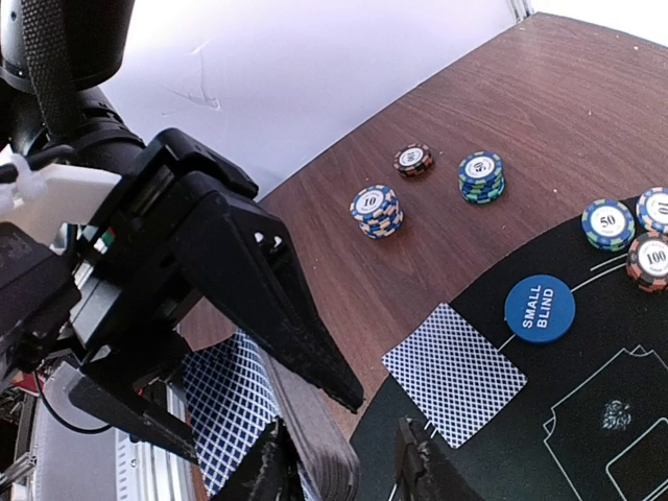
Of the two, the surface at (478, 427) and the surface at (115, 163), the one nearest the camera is the surface at (115, 163).
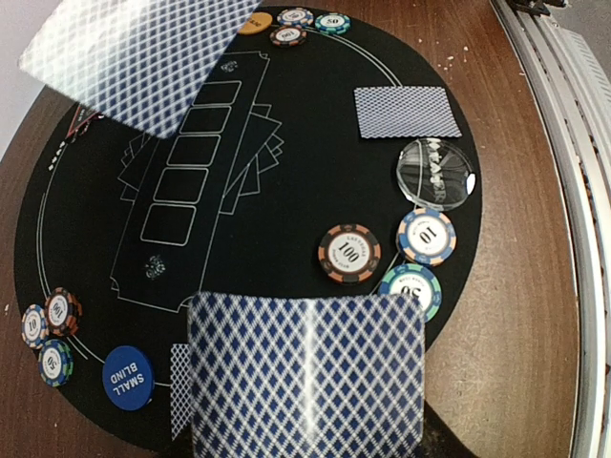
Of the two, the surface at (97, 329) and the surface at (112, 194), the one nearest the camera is the surface at (97, 329).
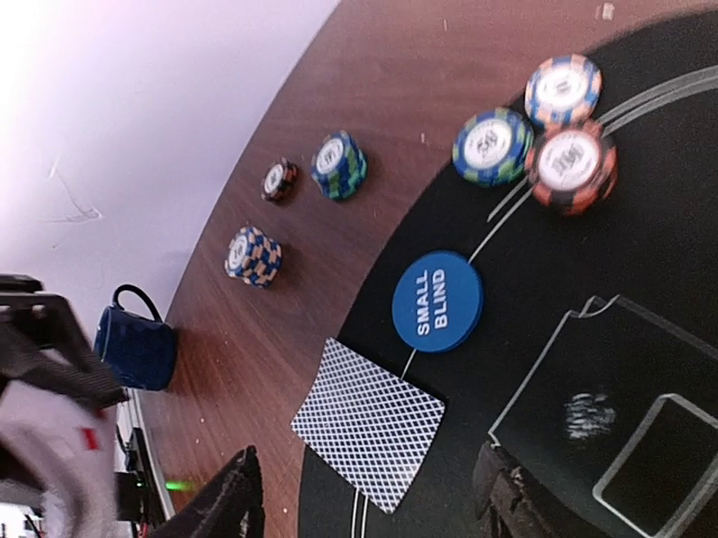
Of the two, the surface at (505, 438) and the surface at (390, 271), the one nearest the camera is the surface at (505, 438).
